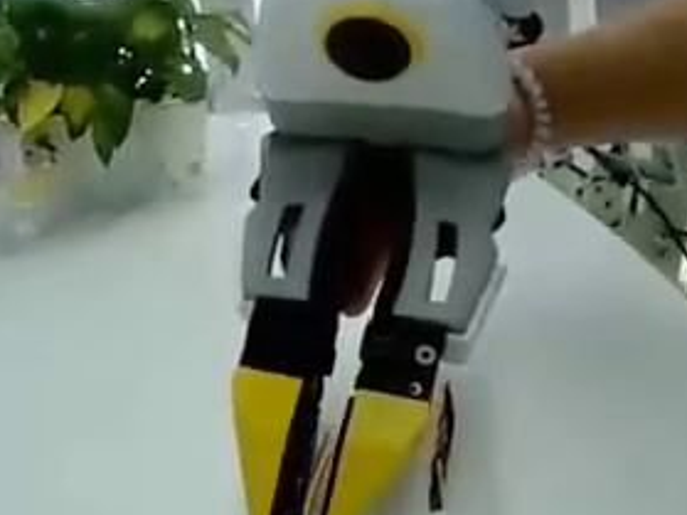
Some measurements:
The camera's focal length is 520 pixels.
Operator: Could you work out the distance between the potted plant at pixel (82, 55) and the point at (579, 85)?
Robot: It's about 18.9 in.
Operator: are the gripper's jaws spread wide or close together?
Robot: close together, with a narrow gap
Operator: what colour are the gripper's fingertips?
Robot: yellow, with black edges
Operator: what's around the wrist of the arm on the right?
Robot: a beaded bracelet
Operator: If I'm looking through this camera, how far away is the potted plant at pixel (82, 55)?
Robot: Approximately 18.8 in.
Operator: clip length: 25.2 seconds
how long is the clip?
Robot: 25.2 seconds
